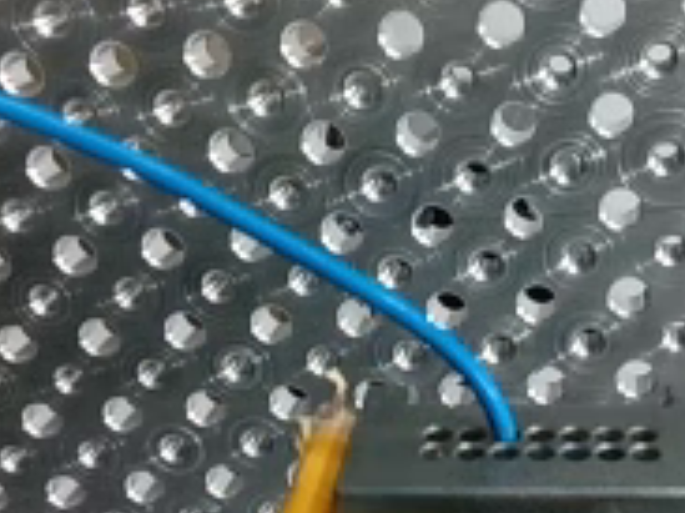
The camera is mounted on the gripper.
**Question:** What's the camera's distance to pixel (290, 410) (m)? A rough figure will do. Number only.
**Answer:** 0.27

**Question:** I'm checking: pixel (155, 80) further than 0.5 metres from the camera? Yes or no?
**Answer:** no

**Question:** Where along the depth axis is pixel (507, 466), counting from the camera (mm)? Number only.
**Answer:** 113

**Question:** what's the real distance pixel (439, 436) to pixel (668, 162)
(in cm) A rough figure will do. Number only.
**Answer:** 13

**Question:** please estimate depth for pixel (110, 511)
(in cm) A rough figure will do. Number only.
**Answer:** 29

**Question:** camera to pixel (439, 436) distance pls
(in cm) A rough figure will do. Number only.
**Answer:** 12

